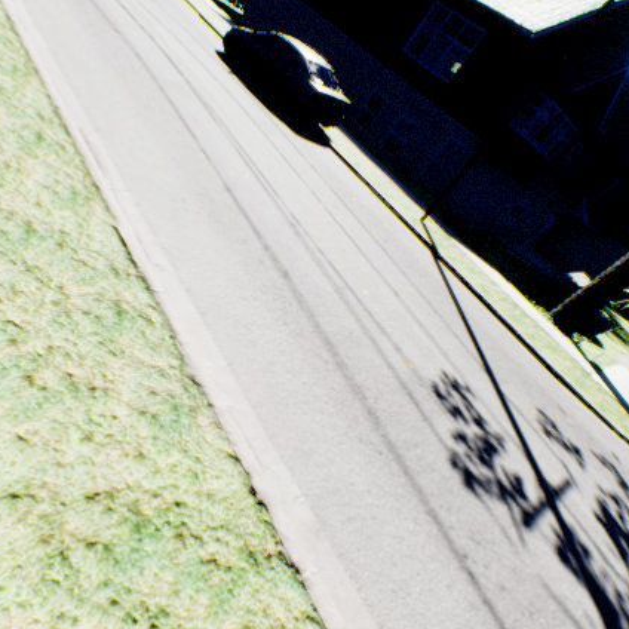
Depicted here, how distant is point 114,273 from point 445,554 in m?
3.84

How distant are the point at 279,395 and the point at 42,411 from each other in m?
2.16

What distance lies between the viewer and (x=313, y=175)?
10954 millimetres

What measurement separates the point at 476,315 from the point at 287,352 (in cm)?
654

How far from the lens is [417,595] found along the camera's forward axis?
3.72 metres

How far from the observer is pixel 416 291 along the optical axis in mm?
9143

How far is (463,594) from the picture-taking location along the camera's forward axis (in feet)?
13.2

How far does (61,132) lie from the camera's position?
5362 mm

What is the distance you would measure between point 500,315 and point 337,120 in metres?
7.71

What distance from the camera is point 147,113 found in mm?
7734

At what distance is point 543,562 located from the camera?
16.6 feet

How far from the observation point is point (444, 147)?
20.0 meters

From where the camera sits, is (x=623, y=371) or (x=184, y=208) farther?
(x=623, y=371)

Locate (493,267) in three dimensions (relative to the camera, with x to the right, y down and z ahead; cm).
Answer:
(553, -146, 1544)

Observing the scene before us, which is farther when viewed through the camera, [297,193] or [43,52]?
[297,193]

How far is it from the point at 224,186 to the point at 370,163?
938 cm

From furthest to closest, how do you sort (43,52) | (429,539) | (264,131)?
(264,131) > (43,52) > (429,539)

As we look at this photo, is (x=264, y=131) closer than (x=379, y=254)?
No

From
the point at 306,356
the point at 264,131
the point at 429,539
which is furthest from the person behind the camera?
the point at 264,131

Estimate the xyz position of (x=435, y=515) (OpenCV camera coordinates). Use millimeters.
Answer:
(1120, 1896, 4564)

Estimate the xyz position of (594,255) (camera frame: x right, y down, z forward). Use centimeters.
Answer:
(1861, -392, 3372)

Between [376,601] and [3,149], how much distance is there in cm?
520

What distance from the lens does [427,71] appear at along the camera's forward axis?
19592mm
